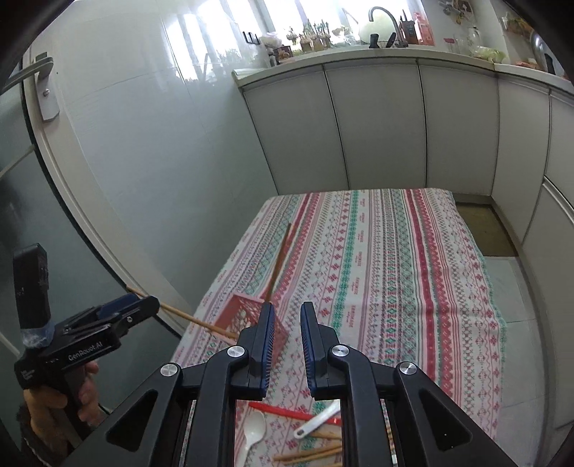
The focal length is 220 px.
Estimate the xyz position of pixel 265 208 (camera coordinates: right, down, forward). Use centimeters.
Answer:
(-7.3, -14.4, 70.9)

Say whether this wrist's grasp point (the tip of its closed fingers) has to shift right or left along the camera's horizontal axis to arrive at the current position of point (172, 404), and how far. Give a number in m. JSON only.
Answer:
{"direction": "left", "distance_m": 0.036}

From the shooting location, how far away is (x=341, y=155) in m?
0.963

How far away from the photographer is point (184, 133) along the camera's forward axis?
599 mm

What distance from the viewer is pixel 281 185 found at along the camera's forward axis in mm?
1199

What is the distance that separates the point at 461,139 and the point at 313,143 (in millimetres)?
729

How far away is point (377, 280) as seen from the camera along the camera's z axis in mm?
399

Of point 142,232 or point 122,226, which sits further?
point 142,232

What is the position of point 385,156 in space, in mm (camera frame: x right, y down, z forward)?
(453, -444, 890)

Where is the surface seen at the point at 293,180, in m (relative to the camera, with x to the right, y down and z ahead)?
(0.027, -0.386, 1.155)

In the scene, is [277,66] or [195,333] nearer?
[195,333]

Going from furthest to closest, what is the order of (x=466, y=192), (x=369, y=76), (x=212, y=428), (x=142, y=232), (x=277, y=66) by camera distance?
(x=466, y=192) > (x=277, y=66) > (x=369, y=76) > (x=142, y=232) > (x=212, y=428)

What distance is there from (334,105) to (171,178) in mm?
728

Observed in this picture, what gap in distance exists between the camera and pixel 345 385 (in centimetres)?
6.2

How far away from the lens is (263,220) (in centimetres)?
65.6

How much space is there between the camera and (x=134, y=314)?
0.159 meters

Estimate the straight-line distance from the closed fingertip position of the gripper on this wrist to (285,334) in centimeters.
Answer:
24.6

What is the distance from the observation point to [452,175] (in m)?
0.813

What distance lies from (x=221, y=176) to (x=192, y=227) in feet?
0.806

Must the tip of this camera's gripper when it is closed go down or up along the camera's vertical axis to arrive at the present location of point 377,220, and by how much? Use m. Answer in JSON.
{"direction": "up", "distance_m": 0.117}

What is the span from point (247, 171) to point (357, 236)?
0.664 m

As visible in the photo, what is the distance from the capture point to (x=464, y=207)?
892 mm

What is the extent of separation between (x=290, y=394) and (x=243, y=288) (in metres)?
0.254

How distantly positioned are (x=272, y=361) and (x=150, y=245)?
0.454m

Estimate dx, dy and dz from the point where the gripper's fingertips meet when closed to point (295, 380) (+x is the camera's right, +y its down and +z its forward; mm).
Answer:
(10, 162, 173)

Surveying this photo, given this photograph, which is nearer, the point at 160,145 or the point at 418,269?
the point at 418,269

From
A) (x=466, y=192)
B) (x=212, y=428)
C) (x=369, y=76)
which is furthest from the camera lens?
(x=466, y=192)
